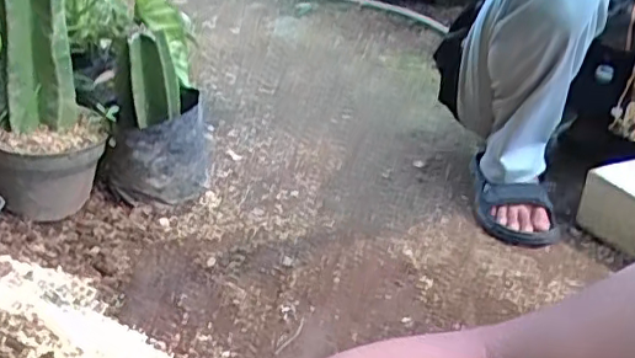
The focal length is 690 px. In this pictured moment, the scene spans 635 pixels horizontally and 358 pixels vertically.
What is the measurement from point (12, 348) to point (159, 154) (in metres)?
0.51

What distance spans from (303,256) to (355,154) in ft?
1.29

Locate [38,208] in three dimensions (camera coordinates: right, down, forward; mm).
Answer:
(-420, 45, 1041)

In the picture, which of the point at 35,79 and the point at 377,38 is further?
the point at 377,38

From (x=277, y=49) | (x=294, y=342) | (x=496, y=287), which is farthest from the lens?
(x=277, y=49)

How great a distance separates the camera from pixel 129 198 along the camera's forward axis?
1.10m

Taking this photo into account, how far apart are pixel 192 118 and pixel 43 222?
0.921ft

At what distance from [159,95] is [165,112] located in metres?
0.03

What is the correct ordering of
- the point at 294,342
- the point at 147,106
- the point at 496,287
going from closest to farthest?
1. the point at 294,342
2. the point at 496,287
3. the point at 147,106

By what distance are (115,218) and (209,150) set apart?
0.32 meters

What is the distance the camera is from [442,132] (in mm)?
1483

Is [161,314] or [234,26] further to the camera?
[234,26]

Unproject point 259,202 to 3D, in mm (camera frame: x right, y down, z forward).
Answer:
(-101, 40, 1189)

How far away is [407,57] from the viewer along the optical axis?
204.9cm

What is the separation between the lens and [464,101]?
47.58 inches

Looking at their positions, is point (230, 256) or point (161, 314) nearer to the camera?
point (161, 314)

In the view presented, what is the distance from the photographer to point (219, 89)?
5.608 feet

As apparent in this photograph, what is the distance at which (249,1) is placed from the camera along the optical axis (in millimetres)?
2262

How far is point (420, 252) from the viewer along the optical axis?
3.474 ft

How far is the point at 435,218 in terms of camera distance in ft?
3.85

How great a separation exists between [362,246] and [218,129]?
20.27 inches

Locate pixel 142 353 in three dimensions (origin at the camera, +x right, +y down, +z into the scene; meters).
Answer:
(-0.205, 0.204, 0.805)

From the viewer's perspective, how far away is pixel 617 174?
3.500 ft
